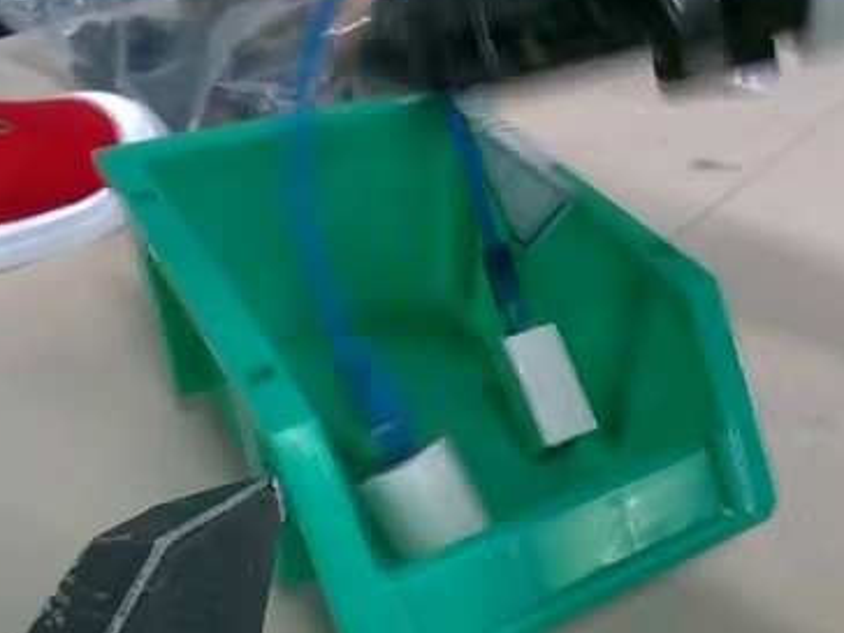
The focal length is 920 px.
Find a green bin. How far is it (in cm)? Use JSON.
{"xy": [594, 515], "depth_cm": 22.1}
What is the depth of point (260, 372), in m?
0.201
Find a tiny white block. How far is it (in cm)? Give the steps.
Location: (562, 413)
Endpoints: (526, 329), (572, 438)
Size in the image = sqrt((572 - 526)**2 + (438 - 329)**2) = 118 px
Actual size ~ 3.7 cm
Depth = focal length * actual size / size in the image = 920 * 3.7 / 118 = 28.8 cm
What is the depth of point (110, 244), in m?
0.385
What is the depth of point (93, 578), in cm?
7.0
